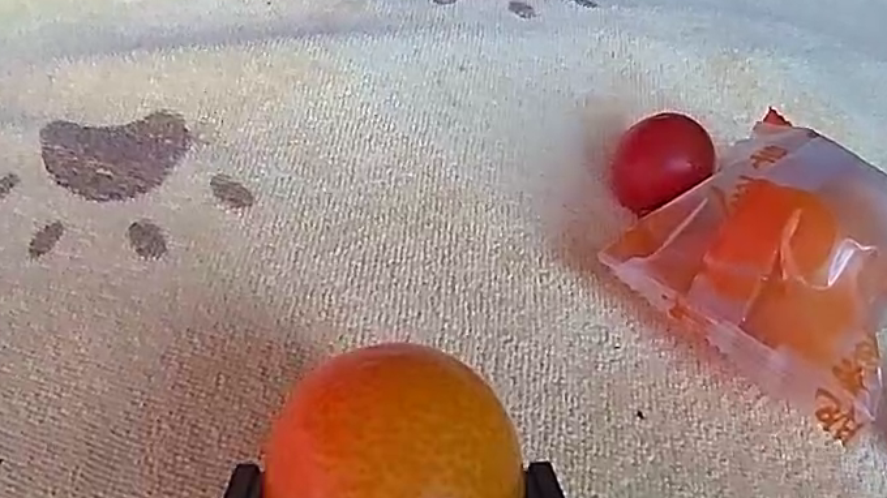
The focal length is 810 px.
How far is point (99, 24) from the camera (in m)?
0.24
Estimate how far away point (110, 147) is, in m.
0.21
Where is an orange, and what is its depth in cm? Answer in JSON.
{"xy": [389, 464], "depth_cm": 10.1}
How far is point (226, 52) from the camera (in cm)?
23.8
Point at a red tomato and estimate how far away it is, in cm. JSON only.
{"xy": [664, 151], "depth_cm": 20.3}
